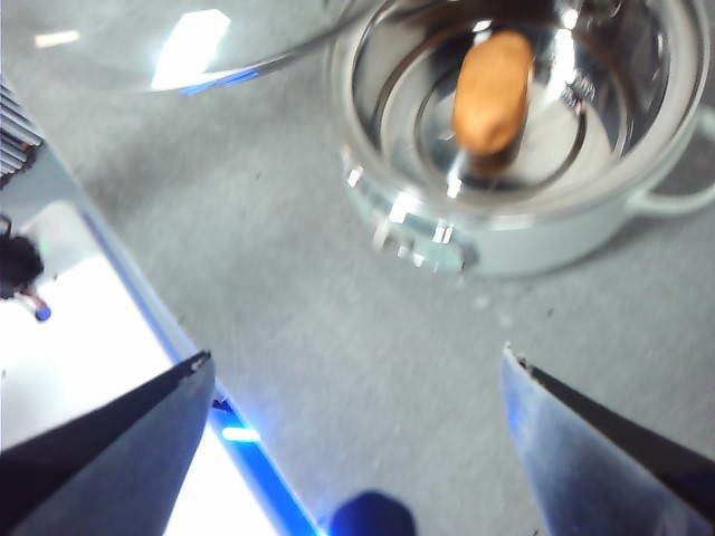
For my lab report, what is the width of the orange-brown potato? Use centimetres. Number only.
4.8
